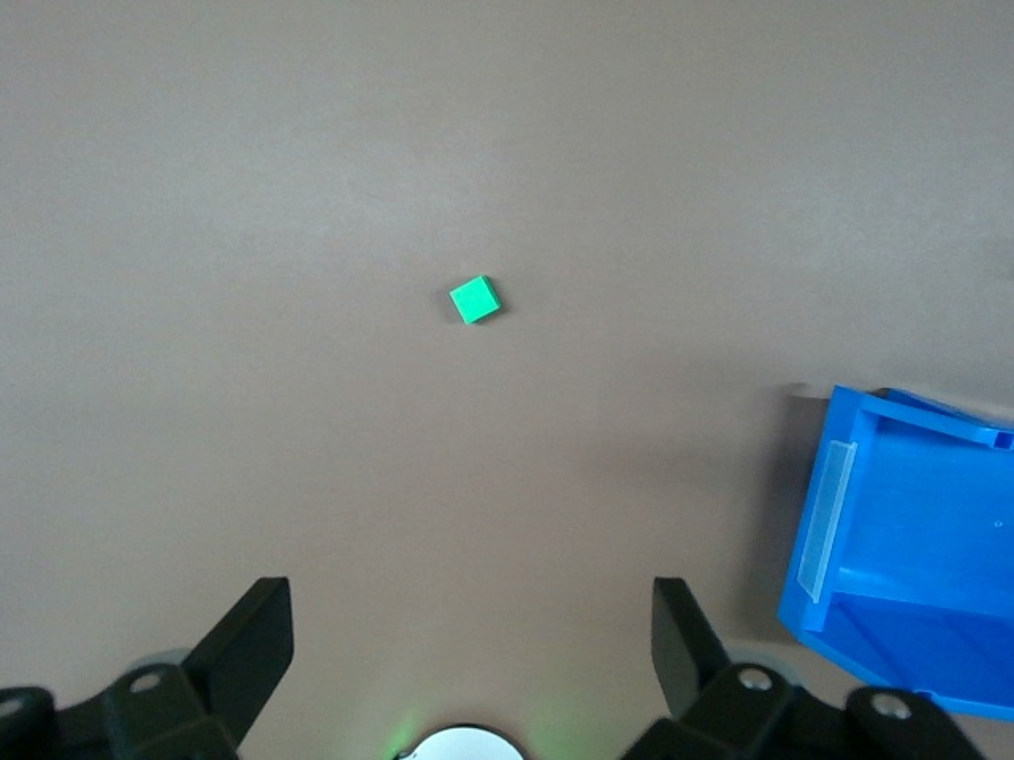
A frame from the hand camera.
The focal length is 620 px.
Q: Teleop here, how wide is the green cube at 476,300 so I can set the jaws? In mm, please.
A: 42 millimetres
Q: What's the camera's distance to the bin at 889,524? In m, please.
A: 0.626 metres
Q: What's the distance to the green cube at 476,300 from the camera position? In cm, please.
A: 58.3 centimetres
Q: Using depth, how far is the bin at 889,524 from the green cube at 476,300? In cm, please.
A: 48.0 centimetres
